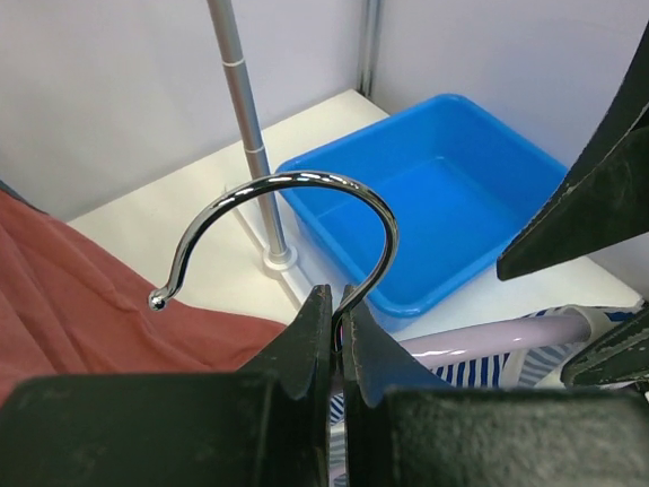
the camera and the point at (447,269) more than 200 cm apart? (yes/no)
No
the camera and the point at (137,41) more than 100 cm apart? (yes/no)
No
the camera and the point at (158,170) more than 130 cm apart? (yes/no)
No
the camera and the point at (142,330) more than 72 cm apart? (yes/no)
No
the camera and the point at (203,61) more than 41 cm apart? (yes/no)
Yes
